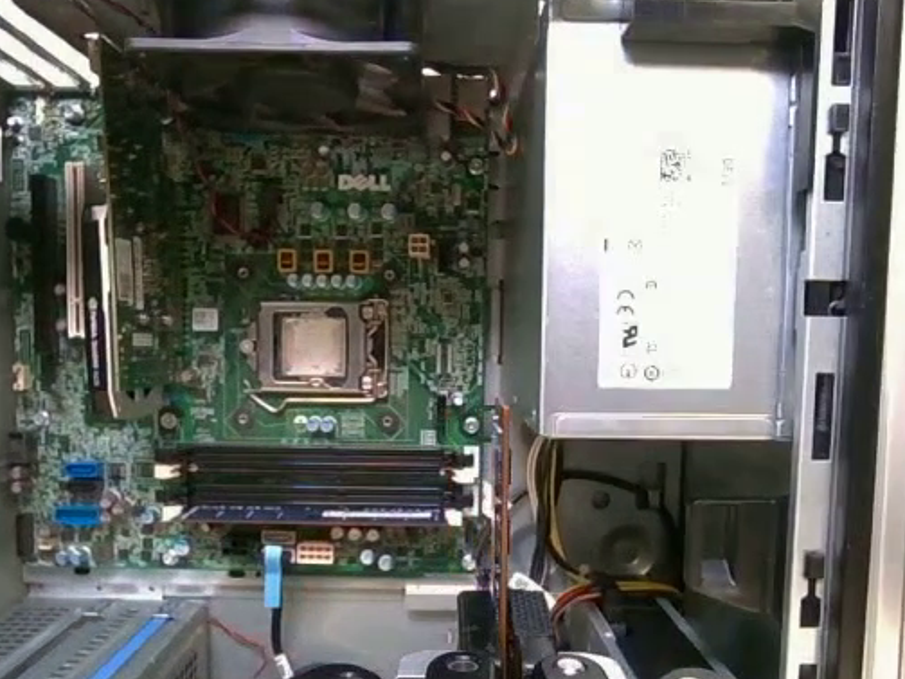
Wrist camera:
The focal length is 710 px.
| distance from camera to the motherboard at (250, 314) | 36.9 centimetres. |
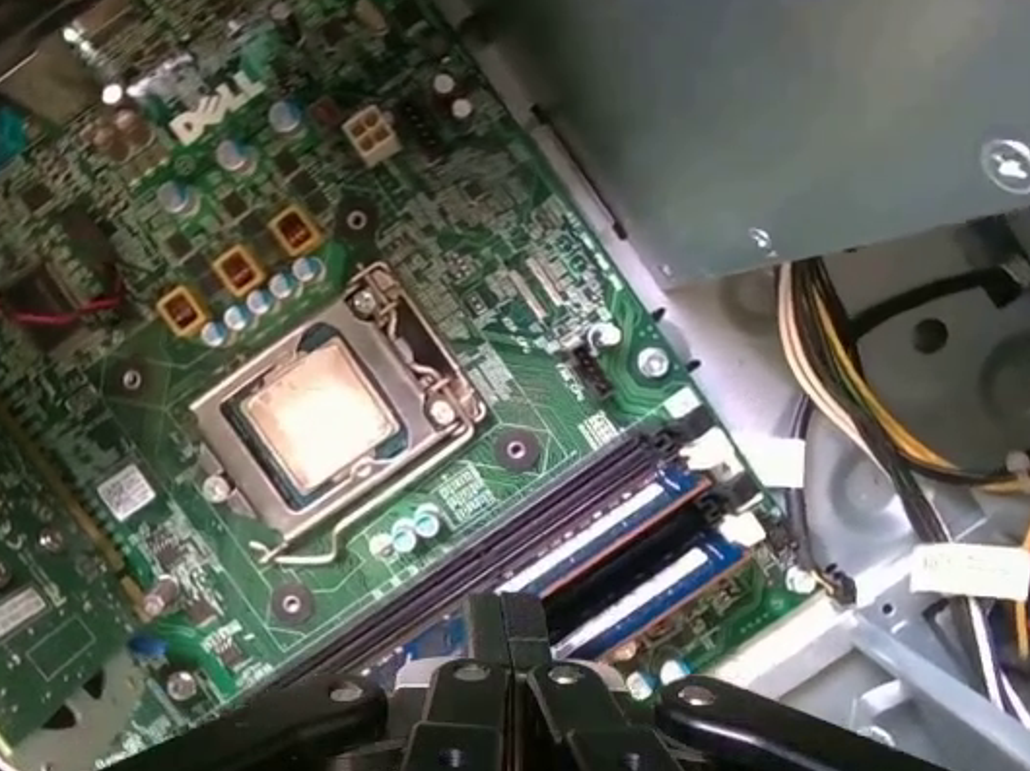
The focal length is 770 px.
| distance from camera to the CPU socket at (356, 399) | 20.4 centimetres. |
